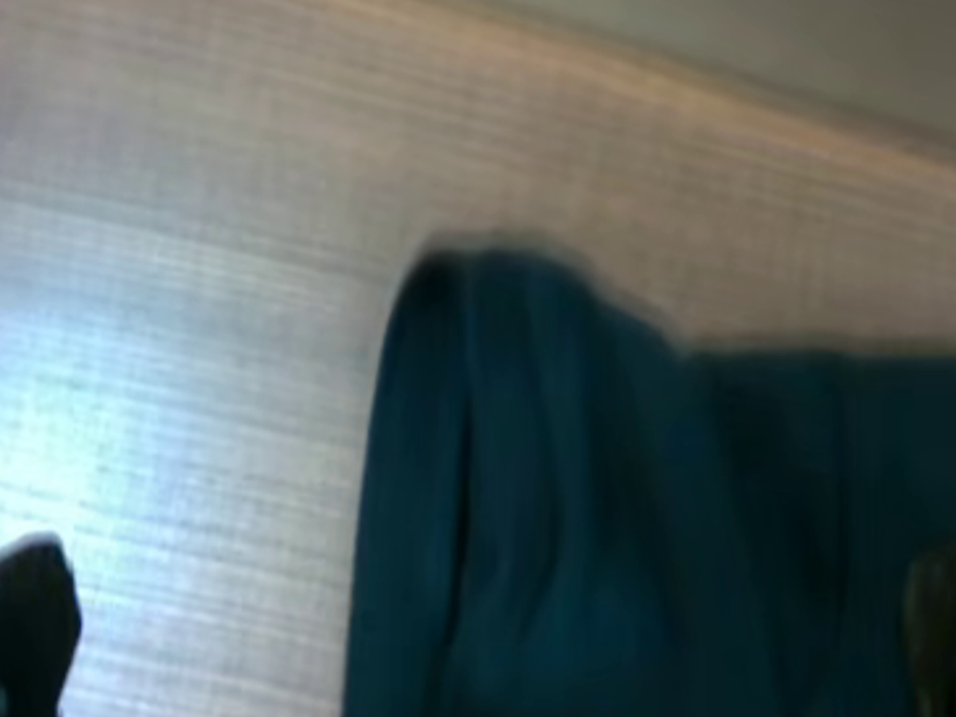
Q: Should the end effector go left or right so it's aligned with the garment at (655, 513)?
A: right
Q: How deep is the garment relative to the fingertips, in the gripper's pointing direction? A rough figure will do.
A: roughly 9 centimetres
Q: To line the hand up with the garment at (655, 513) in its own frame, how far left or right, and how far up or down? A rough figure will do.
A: 4 centimetres right, then 7 centimetres down
